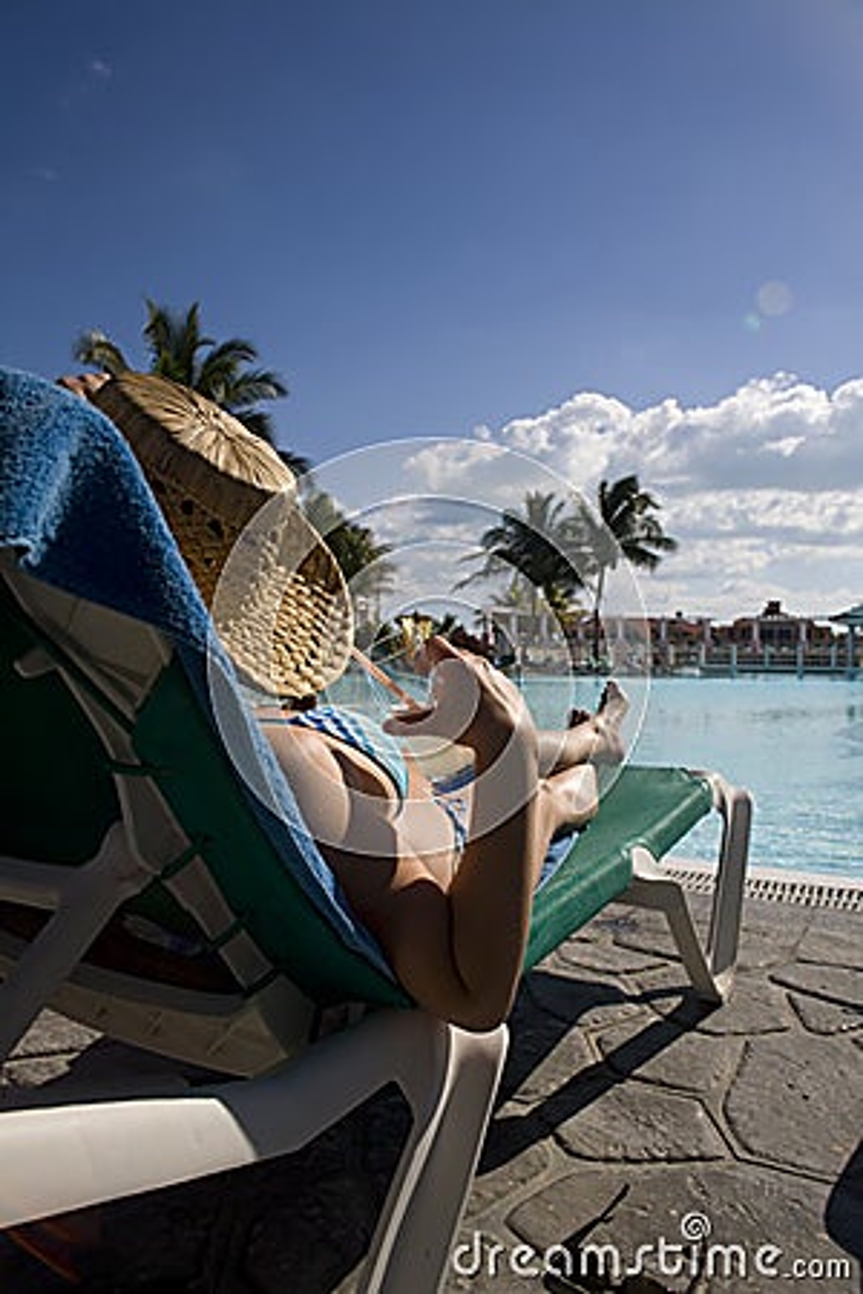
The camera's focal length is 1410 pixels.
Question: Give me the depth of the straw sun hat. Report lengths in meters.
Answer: 1.39 m.

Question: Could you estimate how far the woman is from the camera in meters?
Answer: 1.50 m.

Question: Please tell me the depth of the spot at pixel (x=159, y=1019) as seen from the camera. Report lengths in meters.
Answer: 1.63 m.

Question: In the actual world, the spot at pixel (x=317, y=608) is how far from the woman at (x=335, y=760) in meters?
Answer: 0.16 m.

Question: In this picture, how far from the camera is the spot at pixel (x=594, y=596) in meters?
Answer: 1.60 m.

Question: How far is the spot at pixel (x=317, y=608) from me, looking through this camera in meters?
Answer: 1.50 m.

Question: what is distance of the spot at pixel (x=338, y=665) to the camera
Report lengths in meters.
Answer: 1.52 m.

